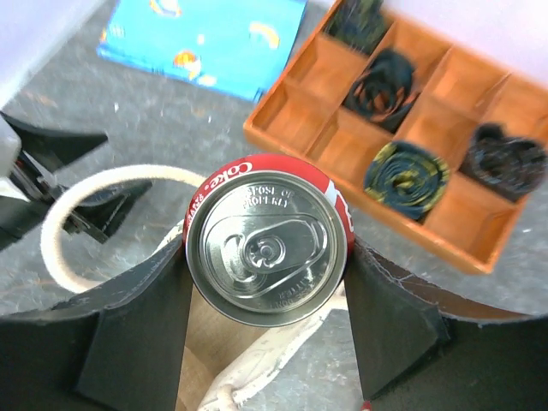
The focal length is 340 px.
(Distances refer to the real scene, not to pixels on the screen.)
The segment joining the spot at (507, 205) and the spot at (354, 163) has a length of 0.189 m.
The depth at the spot at (511, 169) is 0.414 m.
In camera coordinates, the spot at (388, 83) has a depth of 0.425 m.
The camera sees the spot at (417, 238) at a depth of 0.415 m.
